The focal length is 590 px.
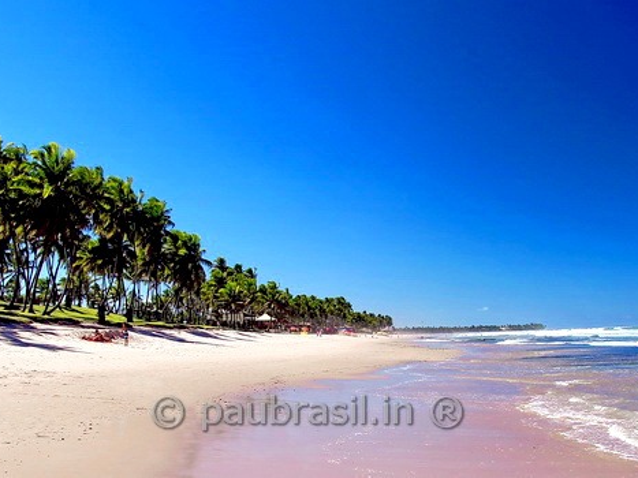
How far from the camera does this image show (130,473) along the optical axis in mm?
6756

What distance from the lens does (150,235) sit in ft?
200

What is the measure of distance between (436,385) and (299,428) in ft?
31.9

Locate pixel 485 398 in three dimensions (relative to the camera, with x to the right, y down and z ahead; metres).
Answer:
(4.44, 4.24, 15.71)

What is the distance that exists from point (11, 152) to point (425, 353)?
36174 mm

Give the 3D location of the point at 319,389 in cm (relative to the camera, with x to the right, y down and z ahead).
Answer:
(-1, 445, 1728)

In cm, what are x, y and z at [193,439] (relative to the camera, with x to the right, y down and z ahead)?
(-197, 313, 916)

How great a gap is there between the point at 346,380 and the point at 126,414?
11168 mm

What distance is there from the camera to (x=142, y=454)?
25.7ft

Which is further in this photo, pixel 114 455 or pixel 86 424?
pixel 86 424

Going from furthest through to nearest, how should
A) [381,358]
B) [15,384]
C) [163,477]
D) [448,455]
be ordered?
[381,358] > [15,384] > [448,455] > [163,477]

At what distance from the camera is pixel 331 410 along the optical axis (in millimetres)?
12912

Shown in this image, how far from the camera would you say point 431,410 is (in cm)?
1307

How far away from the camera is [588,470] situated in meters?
7.72

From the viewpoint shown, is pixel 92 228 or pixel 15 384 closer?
pixel 15 384

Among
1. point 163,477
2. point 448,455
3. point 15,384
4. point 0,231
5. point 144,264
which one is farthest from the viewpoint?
point 144,264

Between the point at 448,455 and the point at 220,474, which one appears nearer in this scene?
the point at 220,474

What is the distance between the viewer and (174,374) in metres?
19.5

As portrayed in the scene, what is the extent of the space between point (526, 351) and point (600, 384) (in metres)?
27.6

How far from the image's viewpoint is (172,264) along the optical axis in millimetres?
73038

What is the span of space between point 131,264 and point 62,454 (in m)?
62.6

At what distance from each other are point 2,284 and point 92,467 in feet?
256

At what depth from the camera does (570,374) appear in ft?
74.1
